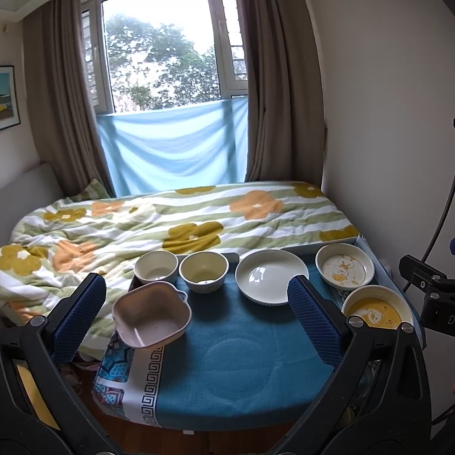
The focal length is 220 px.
1. To reach the patterned cloth located at x=68, y=239, which is stationary, would the white bowl located at x=204, y=271 move closer to the camera or farther from the camera?
farther
2. At a 5cm opening, is the white bowl located at x=204, y=271 too wide for the gripper fingers? Return a boolean.
true
3. From the camera's view, to reach the cream bowl located at x=155, y=266, which way must the white plate located at x=263, y=275 travel horizontally?
left
4. The cream bowl located at x=155, y=266 is fixed. To meet it, should the patterned cloth located at x=68, y=239 go farther from the camera or closer to the camera? Reply with one of those two words.
closer
